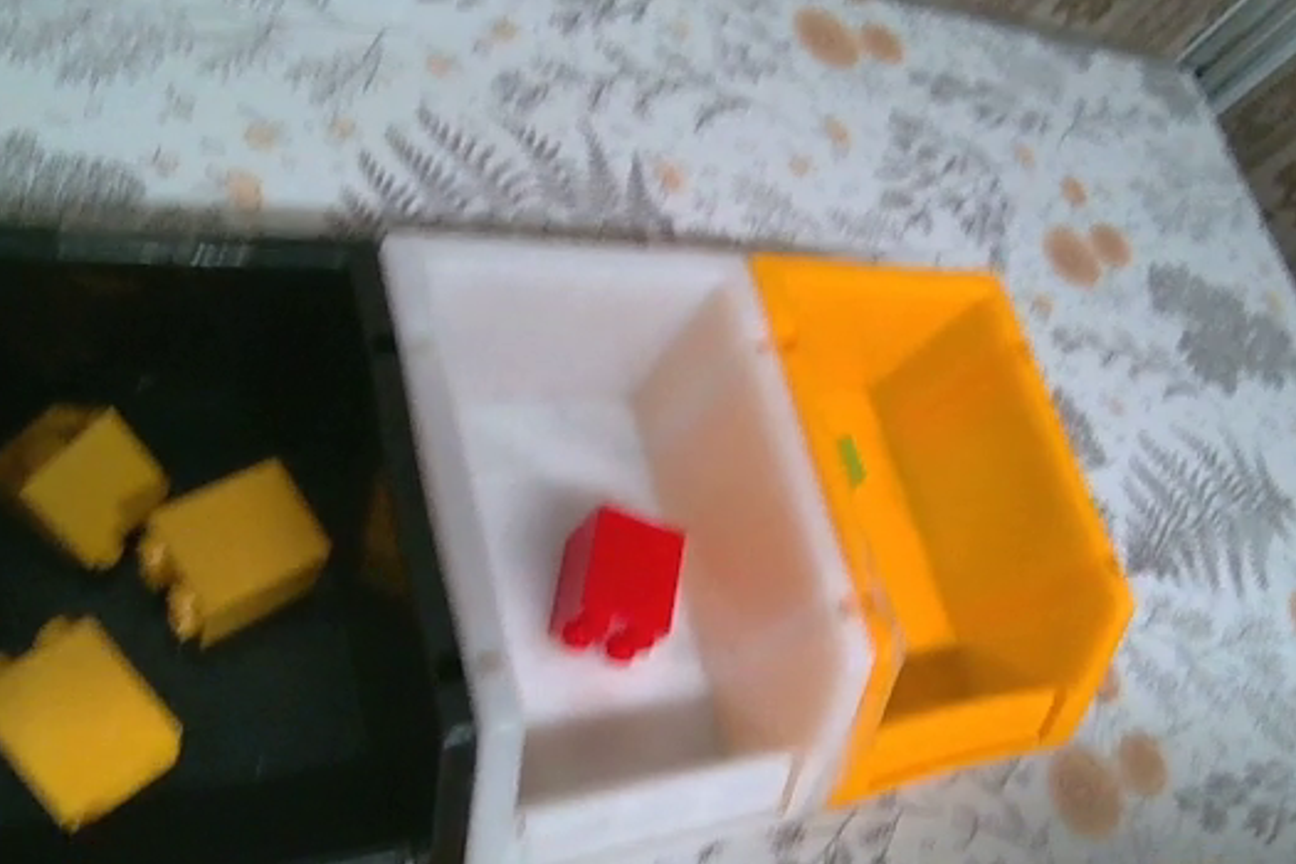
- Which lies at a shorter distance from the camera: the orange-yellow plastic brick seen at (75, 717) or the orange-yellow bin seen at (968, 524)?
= orange-yellow plastic brick
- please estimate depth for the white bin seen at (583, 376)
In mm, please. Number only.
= 349
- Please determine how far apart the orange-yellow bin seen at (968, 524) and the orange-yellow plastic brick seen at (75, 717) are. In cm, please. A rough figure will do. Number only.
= 32
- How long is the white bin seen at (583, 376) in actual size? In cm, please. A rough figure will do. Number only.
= 18
